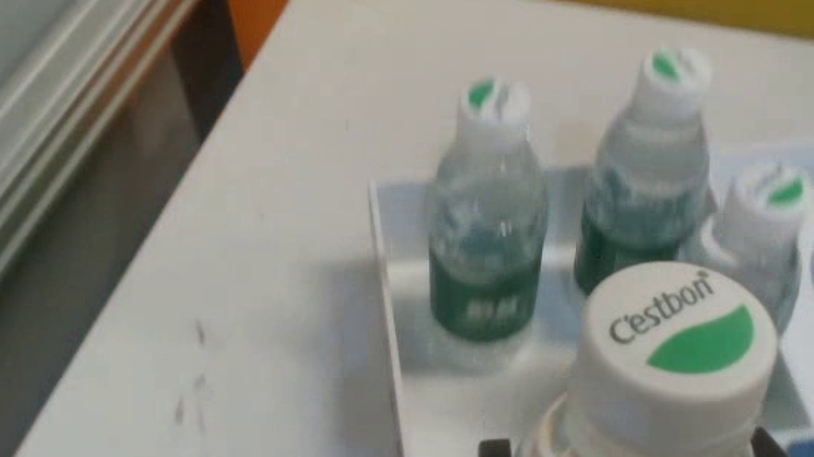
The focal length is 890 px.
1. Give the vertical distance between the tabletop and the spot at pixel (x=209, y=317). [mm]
0
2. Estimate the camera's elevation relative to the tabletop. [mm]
425
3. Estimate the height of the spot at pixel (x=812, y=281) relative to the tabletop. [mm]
70
